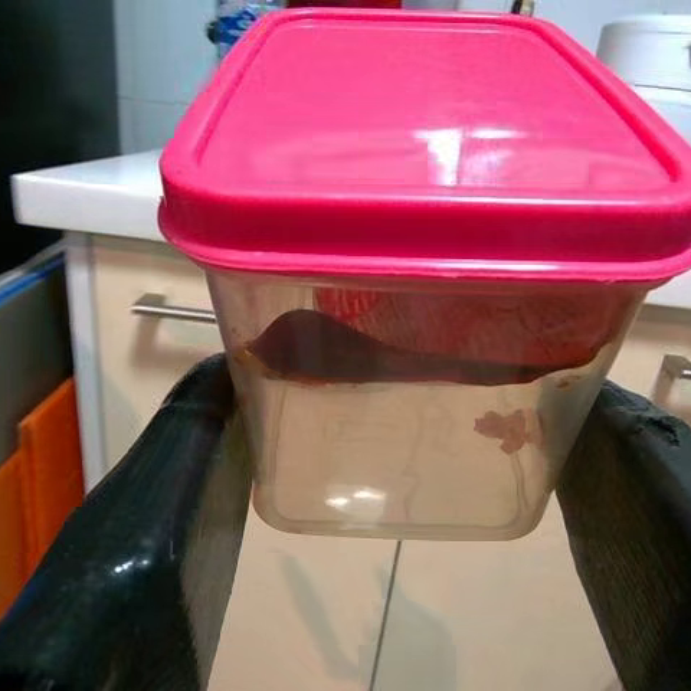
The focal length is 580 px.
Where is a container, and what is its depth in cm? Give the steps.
Position in the image: (431, 231)
Edge pixels: (204, 269), (662, 282)
Apparent span = √((662 - 204)² + (282 - 269)²) = 458 px
Real span ≈ 4.8 cm
Depth = focal length × real span / apparent span = 580 × 4.8 / 458 = 6.1 cm
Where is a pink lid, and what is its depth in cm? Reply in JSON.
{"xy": [356, 143], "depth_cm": 6.7}
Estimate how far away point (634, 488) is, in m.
0.070
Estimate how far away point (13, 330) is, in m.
0.430
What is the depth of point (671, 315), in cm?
43.2
